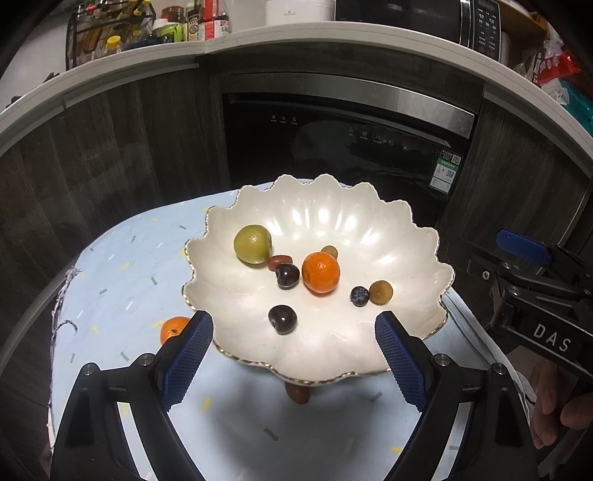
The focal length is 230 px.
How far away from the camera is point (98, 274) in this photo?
10.27 inches

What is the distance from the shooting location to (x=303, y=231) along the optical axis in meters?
0.325

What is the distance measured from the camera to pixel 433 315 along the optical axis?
0.172 m

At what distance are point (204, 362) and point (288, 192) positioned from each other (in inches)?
9.82

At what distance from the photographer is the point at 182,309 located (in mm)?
241

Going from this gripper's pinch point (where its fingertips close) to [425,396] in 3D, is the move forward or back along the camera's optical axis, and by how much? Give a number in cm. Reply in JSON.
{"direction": "back", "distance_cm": 7.5}

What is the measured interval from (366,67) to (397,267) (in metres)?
0.359

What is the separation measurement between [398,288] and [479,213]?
0.964 feet

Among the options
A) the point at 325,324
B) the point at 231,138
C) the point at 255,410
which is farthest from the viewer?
the point at 231,138

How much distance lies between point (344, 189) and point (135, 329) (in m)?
0.341

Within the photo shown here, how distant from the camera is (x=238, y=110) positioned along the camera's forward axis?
0.496 meters

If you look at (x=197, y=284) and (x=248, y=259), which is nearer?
(x=197, y=284)

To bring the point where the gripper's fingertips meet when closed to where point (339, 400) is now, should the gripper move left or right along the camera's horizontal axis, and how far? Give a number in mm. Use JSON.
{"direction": "right", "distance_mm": 45}

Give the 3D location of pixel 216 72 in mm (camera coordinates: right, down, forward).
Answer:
(-200, -481, 440)

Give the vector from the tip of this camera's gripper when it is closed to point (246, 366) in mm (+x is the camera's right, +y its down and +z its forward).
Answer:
(-44, 77, 69)

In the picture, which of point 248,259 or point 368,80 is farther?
point 368,80

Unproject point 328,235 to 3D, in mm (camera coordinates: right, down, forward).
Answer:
(54, -24, 322)

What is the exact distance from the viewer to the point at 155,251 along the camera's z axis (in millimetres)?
305

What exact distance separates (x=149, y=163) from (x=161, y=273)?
34.6 cm

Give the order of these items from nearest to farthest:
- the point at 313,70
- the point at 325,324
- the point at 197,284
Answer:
1. the point at 197,284
2. the point at 325,324
3. the point at 313,70

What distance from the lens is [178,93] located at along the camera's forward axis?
1.354 ft

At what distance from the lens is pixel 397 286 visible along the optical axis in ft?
0.819

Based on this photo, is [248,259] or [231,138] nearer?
[248,259]

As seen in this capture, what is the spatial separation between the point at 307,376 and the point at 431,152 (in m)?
0.417

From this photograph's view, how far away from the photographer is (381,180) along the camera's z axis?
1.425 ft

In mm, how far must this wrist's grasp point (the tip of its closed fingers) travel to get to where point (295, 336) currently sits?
100

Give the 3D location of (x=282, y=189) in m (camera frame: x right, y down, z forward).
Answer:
(-0.014, -0.091, 0.322)
